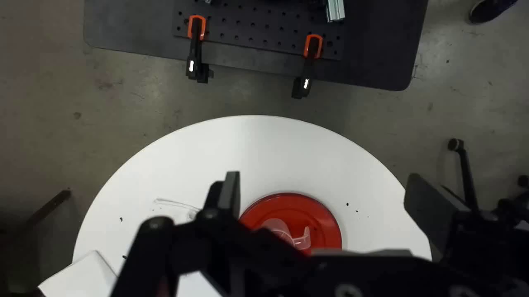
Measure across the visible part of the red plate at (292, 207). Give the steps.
True size ≈ 22.0 cm
Edges: (255, 202), (341, 240)
Size in the image = √((341 - 255)² + (240 - 202)²) = 94 px
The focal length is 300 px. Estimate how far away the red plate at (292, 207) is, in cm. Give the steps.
Depth = focal length · true size / size in the image = 300 · 22.0 / 94 = 70.2 cm
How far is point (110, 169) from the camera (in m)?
1.507
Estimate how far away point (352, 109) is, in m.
1.494
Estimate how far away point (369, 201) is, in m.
0.727
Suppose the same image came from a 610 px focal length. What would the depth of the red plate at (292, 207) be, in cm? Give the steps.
Depth = focal length · true size / size in the image = 610 · 22.0 / 94 = 142.8 cm
